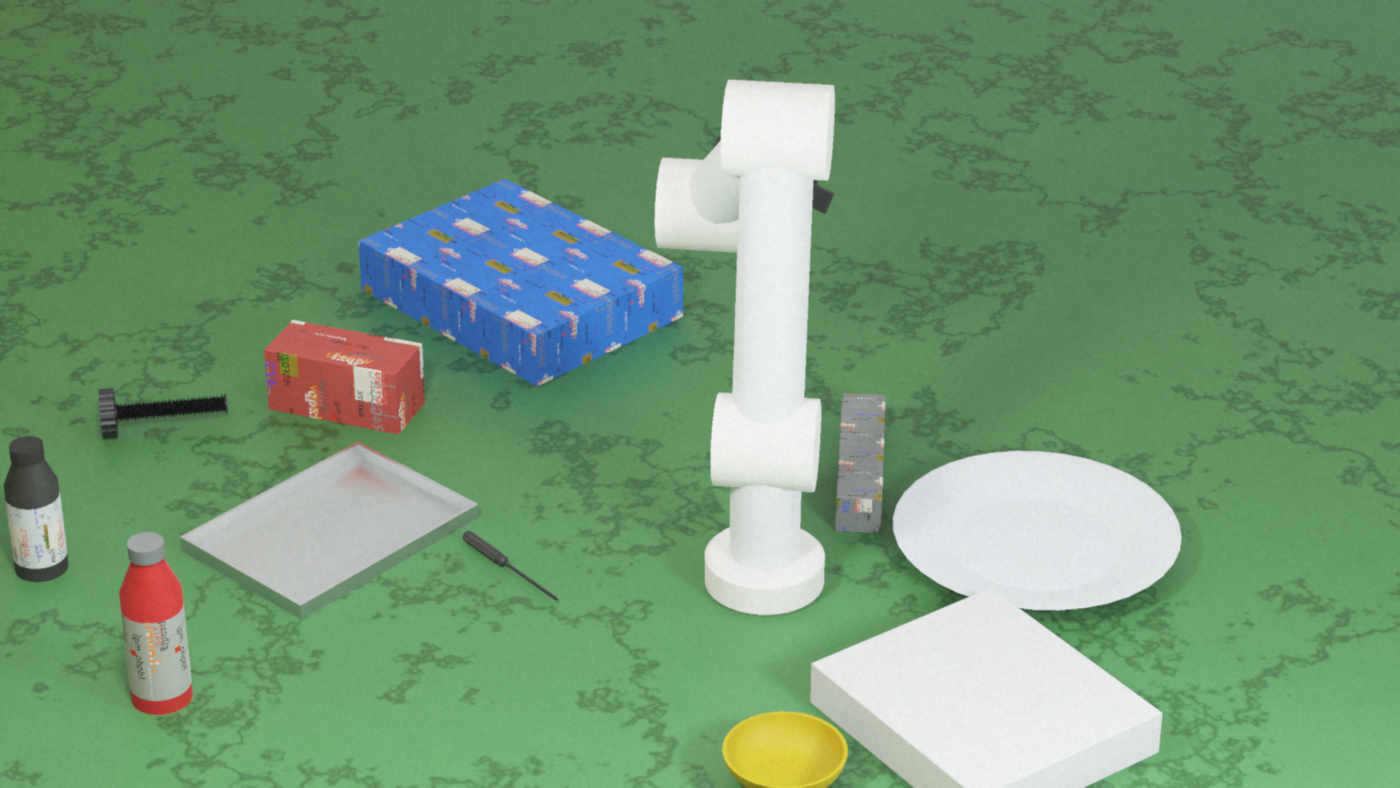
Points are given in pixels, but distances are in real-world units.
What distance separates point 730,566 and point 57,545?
60.3cm

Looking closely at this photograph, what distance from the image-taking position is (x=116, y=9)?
3.87m

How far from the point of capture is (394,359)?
3.00 m

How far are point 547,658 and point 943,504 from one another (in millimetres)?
424

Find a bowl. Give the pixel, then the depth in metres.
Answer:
(785, 751), 2.578 metres

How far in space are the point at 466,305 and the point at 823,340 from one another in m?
0.36

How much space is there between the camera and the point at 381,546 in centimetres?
284.1

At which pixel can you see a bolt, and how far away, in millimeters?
[151,409], 2999 millimeters

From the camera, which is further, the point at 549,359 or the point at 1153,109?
the point at 1153,109

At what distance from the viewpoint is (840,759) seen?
8.342ft

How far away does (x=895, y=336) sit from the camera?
10.424 ft

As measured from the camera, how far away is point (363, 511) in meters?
2.89

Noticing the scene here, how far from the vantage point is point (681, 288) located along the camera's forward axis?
3.19 meters

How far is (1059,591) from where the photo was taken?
277.8 centimetres

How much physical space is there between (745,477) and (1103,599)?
337 millimetres

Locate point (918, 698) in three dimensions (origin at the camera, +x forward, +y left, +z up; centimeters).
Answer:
(258.0, -18.1, -25.2)

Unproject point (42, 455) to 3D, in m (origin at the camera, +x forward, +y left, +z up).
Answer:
(2.751, 0.581, -0.054)

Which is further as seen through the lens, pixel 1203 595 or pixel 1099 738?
pixel 1203 595

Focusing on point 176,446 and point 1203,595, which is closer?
point 1203,595
